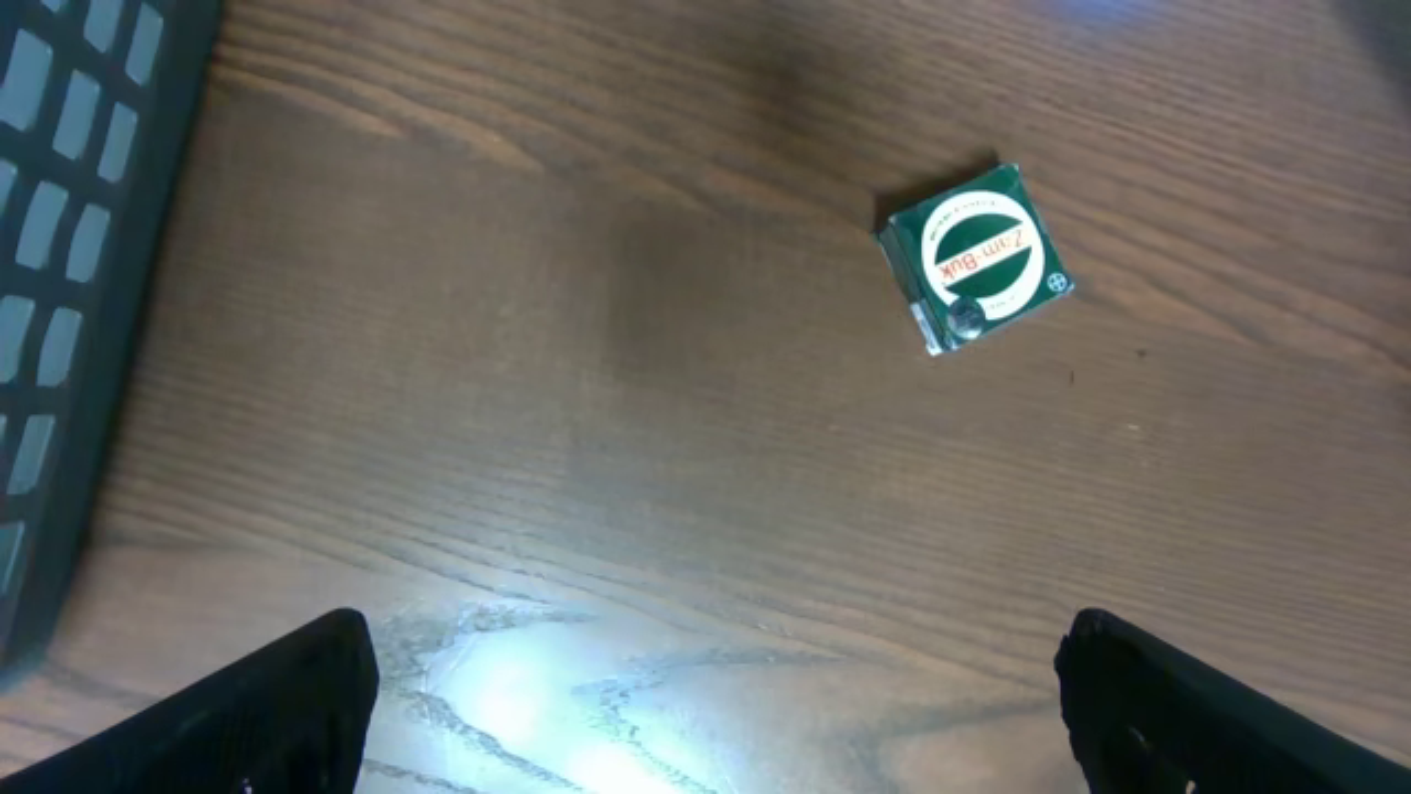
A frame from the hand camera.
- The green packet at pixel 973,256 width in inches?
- 2.6 inches
